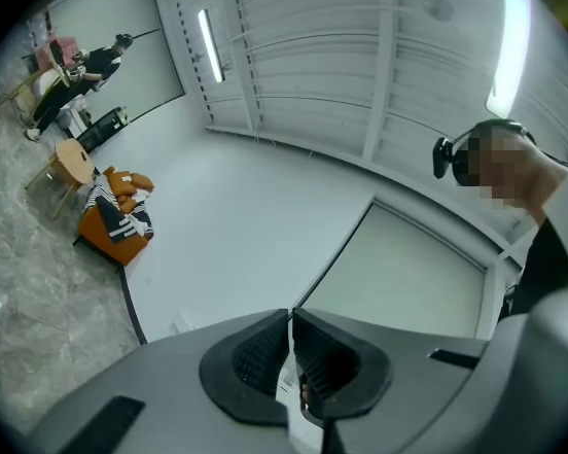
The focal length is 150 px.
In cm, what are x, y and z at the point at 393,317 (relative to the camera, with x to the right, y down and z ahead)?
(80.0, 65.7, 87.7)

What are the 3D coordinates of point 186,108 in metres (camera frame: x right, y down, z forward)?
(-2.147, -2.626, 2.684)

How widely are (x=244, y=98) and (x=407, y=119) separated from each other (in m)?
2.184

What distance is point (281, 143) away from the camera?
7.568ft

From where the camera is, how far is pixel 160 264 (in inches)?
49.00

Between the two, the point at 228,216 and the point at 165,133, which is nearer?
the point at 228,216

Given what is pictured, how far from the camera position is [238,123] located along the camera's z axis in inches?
108.18

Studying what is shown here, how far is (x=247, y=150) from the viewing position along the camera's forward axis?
2.327 meters

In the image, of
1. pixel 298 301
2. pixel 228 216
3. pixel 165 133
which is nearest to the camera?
pixel 298 301

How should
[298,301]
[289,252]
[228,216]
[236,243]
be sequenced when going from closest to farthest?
[298,301]
[289,252]
[236,243]
[228,216]

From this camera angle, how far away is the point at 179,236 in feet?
4.644

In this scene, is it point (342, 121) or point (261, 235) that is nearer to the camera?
point (261, 235)

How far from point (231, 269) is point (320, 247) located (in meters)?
0.693

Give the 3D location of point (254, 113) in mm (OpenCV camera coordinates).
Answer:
(-484, -1834, 2217)

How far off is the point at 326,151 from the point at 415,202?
44.17 inches

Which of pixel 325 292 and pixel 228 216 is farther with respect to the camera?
pixel 228 216

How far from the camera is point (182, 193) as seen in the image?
6.213 feet

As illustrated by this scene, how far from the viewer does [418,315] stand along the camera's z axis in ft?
2.744

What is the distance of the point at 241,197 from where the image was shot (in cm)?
161.8

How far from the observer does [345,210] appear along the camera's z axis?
1312mm

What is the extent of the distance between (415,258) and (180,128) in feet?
14.875

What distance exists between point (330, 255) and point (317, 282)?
0.804 ft

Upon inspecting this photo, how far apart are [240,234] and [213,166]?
1490mm
